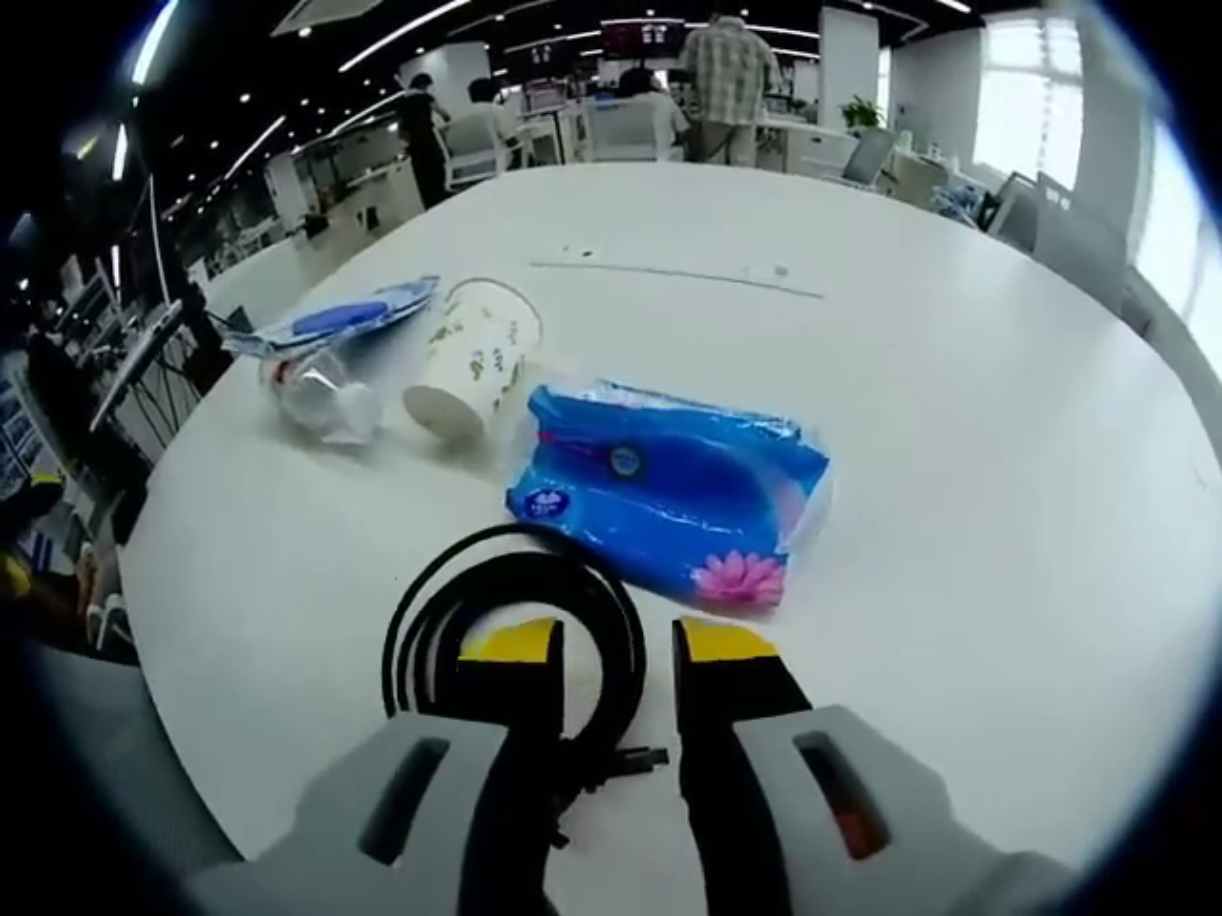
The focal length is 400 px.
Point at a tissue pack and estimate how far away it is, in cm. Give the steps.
Position in the image: (671, 493)
Opposite edges: (646, 589), (687, 403)
Size in the image = √((687 − 646)² + (589 − 403)²) = 190 px
Actual size ≈ 8.3 cm
Distance from the camera = focal length × actual size / size in the image = 400 × 8.3 / 190 = 17.5 cm
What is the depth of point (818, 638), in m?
0.141
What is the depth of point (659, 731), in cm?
12.6
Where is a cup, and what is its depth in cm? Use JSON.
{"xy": [468, 357], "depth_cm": 20.6}
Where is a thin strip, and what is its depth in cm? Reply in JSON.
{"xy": [671, 271], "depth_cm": 35.0}
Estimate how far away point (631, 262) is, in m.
0.370
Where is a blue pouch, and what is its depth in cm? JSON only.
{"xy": [338, 313], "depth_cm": 29.6}
